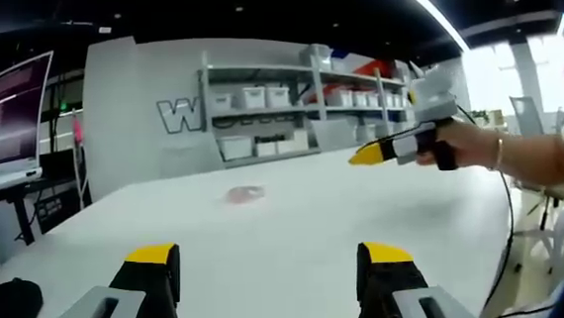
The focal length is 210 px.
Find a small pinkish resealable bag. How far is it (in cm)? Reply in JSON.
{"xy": [245, 195], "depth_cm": 48.0}
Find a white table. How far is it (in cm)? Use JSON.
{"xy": [273, 254], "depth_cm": 22.6}
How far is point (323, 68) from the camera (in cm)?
296.1
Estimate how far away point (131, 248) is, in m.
0.247
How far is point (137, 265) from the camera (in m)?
0.073
